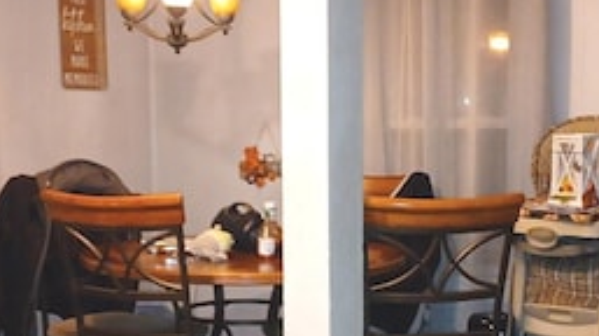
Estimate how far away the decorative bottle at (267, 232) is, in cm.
387.9
